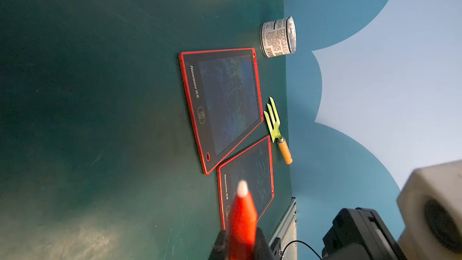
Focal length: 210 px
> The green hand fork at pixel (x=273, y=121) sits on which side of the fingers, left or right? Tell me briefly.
To grasp the green hand fork at pixel (x=273, y=121), the jaws have to slide right.
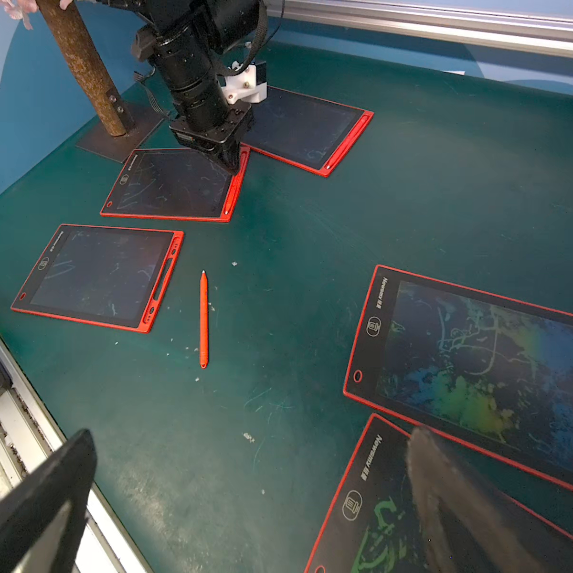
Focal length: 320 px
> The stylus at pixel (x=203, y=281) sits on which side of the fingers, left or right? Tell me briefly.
To grasp the stylus at pixel (x=203, y=281), the jaws have to slide left.
